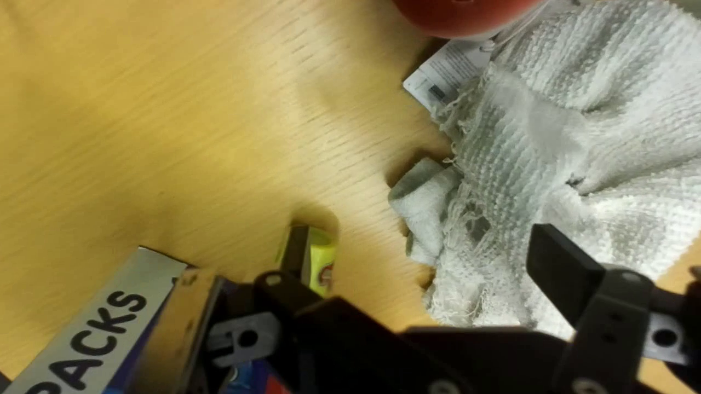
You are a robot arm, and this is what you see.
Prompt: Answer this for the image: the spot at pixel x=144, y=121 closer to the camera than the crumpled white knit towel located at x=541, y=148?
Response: no

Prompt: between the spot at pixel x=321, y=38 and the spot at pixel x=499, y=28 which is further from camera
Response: spot at pixel x=321, y=38

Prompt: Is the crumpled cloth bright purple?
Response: No, it's white.

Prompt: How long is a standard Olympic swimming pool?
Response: An Olympic swimming pool is 50 metres long.

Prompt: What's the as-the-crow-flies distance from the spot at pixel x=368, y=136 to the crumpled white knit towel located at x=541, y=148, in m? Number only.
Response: 0.112

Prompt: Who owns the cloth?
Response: I can't tell who owns the cloth from a photo.

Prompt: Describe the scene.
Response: A crumpled, frayed white cloth lies on a light wooden surface, with part of a rounded red object near the top edge. A box with the word "PACKS" on it is at the lower left, near a small yellow-green and dark item. Black gripper parts cover much of the bottom of the view.

